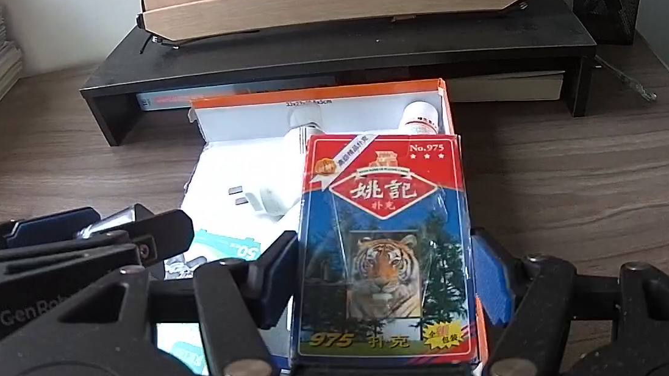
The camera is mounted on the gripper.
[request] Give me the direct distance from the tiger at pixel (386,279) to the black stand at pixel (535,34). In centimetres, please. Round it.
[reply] Straight line: 30 centimetres.
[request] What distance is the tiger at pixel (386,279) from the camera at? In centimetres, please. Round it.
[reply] 12 centimetres, roughly.
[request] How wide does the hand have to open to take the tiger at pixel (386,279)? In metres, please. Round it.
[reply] 0.02 metres wide.
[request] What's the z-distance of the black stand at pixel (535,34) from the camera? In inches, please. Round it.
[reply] Approximately 14 inches.
